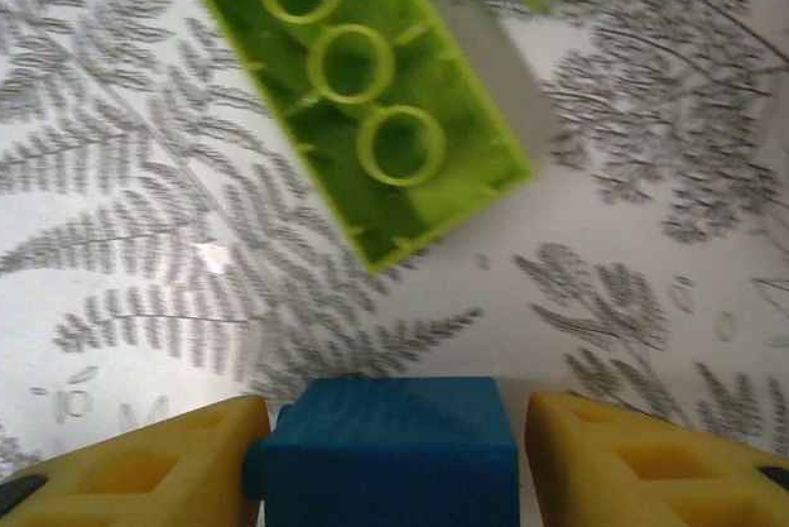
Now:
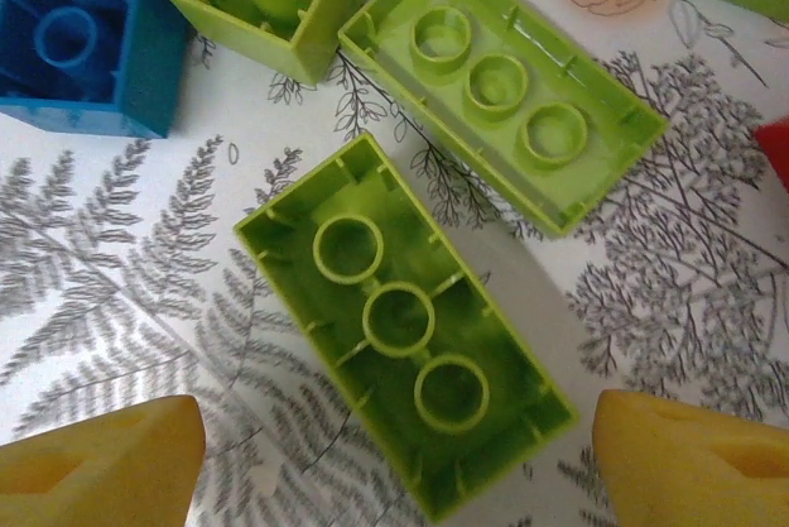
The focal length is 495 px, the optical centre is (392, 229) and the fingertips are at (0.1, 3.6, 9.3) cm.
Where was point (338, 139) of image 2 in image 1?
out of view
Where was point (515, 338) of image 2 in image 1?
[478, 89]
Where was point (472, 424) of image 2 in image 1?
[419, 174]
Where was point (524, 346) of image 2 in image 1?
[485, 100]
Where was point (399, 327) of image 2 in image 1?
[357, 83]
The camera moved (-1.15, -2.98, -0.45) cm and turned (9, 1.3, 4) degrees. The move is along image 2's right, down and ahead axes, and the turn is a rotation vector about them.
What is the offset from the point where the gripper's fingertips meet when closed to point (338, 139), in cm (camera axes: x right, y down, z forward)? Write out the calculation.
Match in image 1: out of view, so can't triangulate
Depth ≈ 11.7 cm
Right of the camera = (x - centre x) × depth / focal length = (338 - 392) × 11.7 / 495 = -1.3 cm
Down from the camera = (y - centre y) × depth / focal length = (139 - 229) × 11.7 / 495 = -2.1 cm
Offset = (right, down, depth) - fingertips = (-1.3, -2.1, 11.7) - (0.1, 3.6, 9.3) = (-1.4, -5.7, 2.4) cm
Between the fingers? no
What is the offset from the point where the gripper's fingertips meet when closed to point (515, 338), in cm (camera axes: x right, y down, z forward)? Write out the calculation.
Match in image 1: (478, 89)
Lens distortion: small
Without the rotation = (478, 89) rotated by (-9, -1.3, -4) degrees = (457, 165)
Shift in y = 165 - 338 = -173 px
Pixels from centre = 165 - 229 = -64 px
Depth = (focal length × move down - pixels from centre × move ahead) / shift = (495 × (-2.98) - (-64) × (-0.45)) / (-173) = (-1475.1 - 28.8) / (-173) = -1503.9 / (-173) = 8.7 cm
Right of the camera = (x - centre x) × depth / focal length = (515 - 392) × 8.7 / 495 = 2.2 cm
Down from the camera = (y - centre y) × depth / focal length = (338 - 229) × 8.7 / 495 = 1.9 cm
Offset = (right, down, depth) - fingertips = (2.2, 1.9, 8.7) - (0.1, 3.6, 9.3) = (2.1, -1.7, -0.6) cm
Between the fingers? maybe
